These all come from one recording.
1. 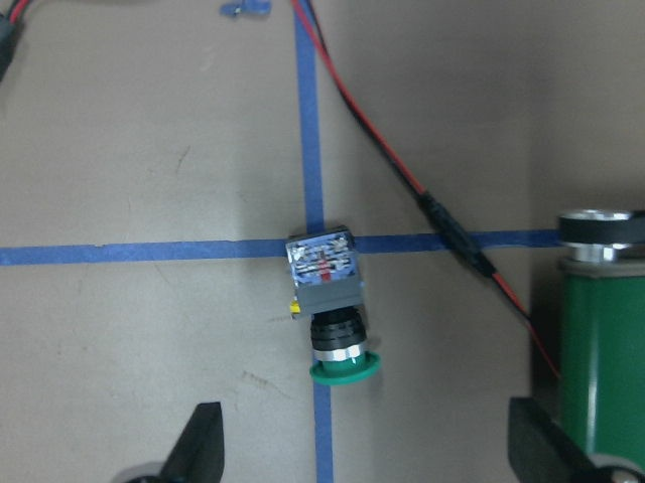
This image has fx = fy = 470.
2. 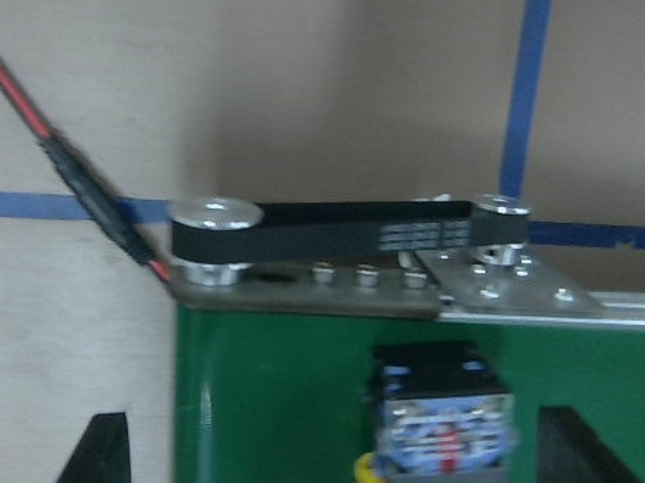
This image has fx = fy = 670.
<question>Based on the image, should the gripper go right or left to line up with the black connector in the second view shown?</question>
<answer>left</answer>
